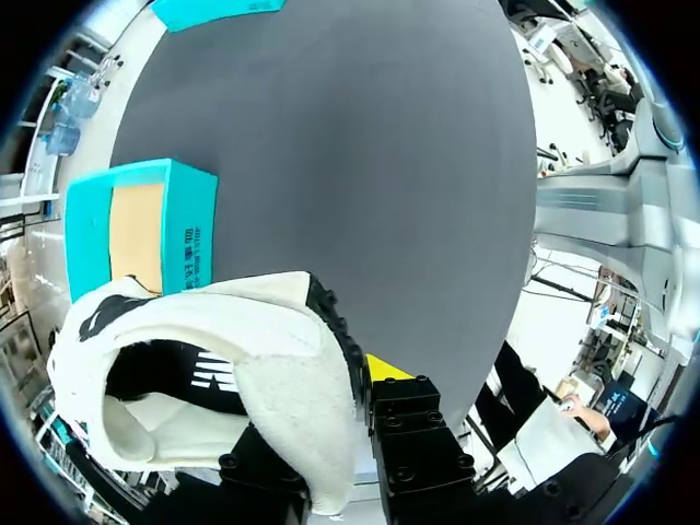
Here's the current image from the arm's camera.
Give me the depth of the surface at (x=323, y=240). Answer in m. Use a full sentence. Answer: Relative to the camera, the surface at (x=323, y=240) sits at a depth of 0.359 m.
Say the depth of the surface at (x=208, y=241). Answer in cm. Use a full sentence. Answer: The range from the camera to the surface at (x=208, y=241) is 31.9 cm.
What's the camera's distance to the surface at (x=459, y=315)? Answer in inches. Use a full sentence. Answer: In camera coordinates, the surface at (x=459, y=315) has a depth of 16.9 in.
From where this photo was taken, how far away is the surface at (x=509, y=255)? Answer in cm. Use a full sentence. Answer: The surface at (x=509, y=255) lies at roughly 41.7 cm from the camera.
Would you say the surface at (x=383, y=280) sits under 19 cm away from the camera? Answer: No
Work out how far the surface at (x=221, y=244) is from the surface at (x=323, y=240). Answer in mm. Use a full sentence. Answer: The distance separating the surface at (x=221, y=244) and the surface at (x=323, y=240) is roughly 170 mm.
